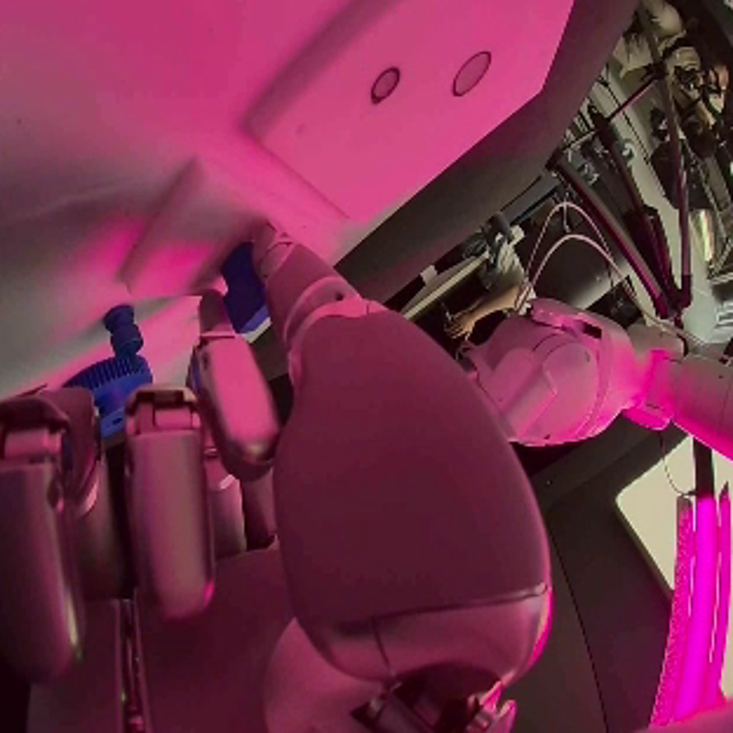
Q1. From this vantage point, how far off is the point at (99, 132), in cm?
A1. 4.7

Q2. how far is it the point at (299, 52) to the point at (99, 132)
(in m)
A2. 0.056

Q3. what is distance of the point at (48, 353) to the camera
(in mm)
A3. 85

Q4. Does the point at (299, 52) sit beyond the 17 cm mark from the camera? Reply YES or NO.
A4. NO

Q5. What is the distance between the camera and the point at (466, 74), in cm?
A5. 11.2

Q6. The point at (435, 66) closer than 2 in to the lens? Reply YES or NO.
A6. NO

